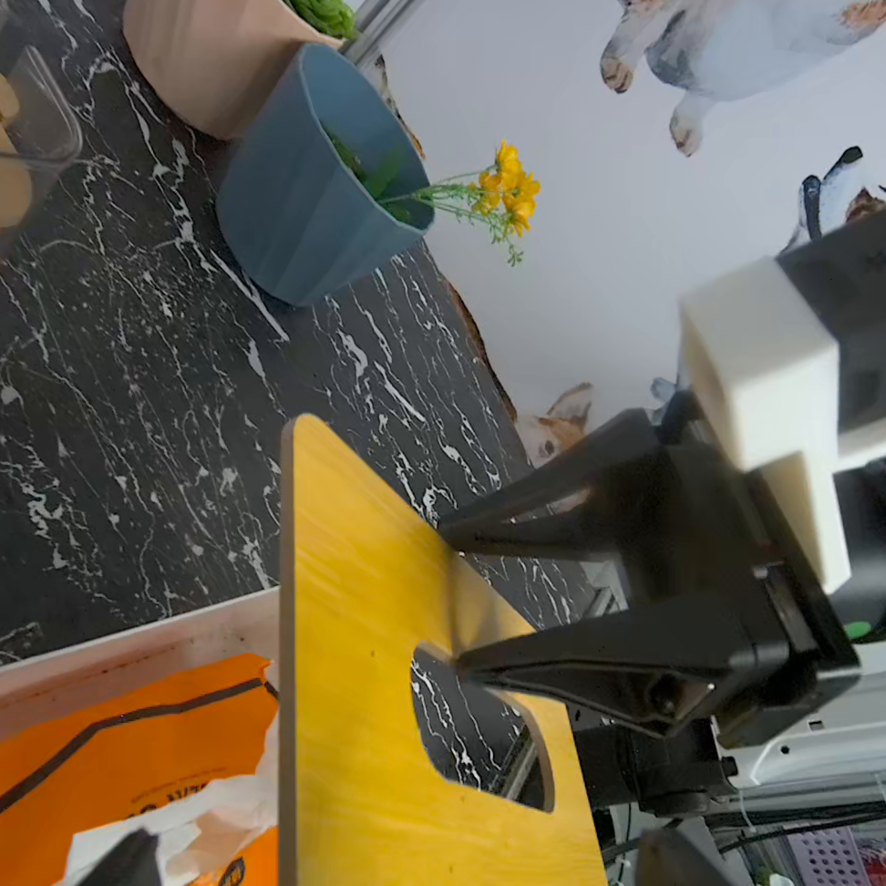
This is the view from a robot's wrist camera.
> From the camera's view, if the gripper moved a little leftward, would the space between it and the orange pack at 120,759 get larger or smaller?
smaller
> If the gripper is at the image centre, which way, left or right, must it move in the image to get away from the orange pack at 120,759?
right
